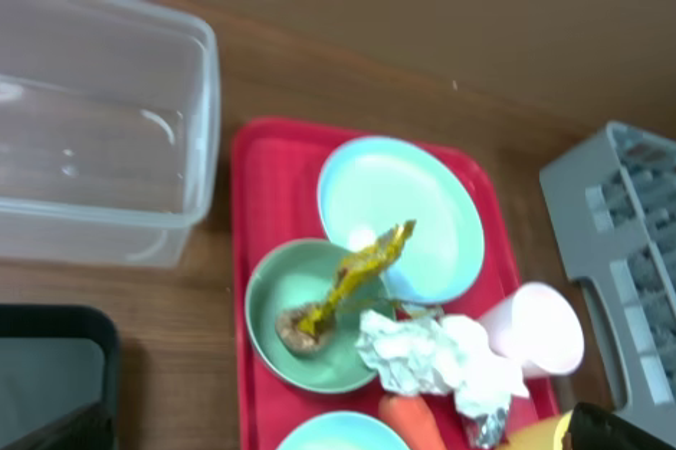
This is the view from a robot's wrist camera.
how much to nudge the hand left or right for the carrot at x=406, y=414
A) 4.6 centimeters to the left
B) 4.6 centimeters to the right
Answer: B
How close are the fingertips to the light blue bowl at x=387, y=186, distance-wise?
A) 18.8 centimeters
B) 41.3 centimeters
Answer: B
Figure out the distance from the fingertips to the green bowl at x=294, y=273.
A) 58.0 centimeters
B) 29.5 centimeters
C) 224.2 centimeters
D) 114.0 centimeters
Answer: B
Is the pink cup at x=531, y=322 right of the gripper or left of it?
A) right
B) left
Answer: A
Is the pink cup at x=531, y=322 still farther away than 20 centimeters along the line the tool tip is pointing?
A) Yes
B) No
Answer: A
Tell me the distance between the camera and the carrot at x=406, y=414.
A) 66.4 centimeters
B) 35.0 centimeters
C) 18.5 centimeters
D) 9.8 centimeters
Answer: B
